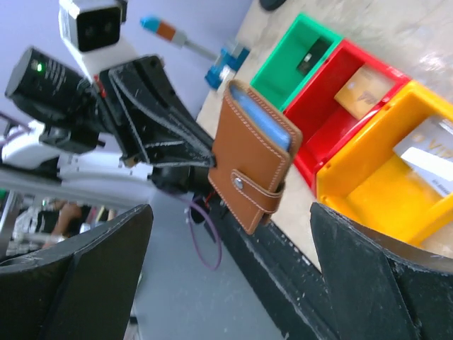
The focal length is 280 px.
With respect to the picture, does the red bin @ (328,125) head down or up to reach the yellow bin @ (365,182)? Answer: down
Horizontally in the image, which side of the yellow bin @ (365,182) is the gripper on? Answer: left
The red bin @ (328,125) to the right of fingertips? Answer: yes
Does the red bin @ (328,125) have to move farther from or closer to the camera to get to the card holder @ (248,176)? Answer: closer
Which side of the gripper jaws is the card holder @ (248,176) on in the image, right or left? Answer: right
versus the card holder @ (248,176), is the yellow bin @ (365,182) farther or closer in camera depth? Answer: farther
